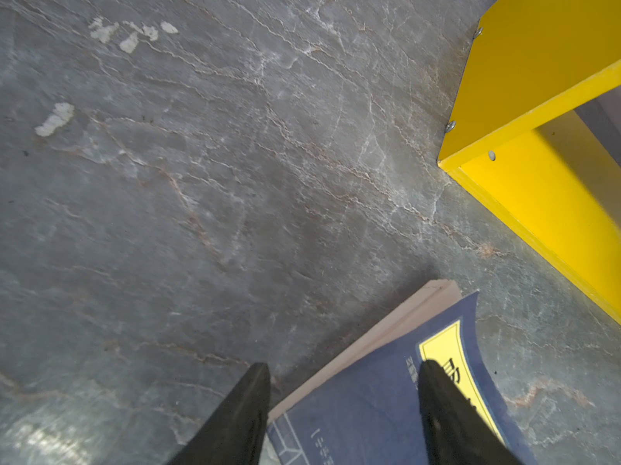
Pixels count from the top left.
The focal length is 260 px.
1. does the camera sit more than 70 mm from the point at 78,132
Yes.
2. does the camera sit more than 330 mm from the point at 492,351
No.
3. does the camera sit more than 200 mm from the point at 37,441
No.
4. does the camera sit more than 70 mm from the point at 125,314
Yes.
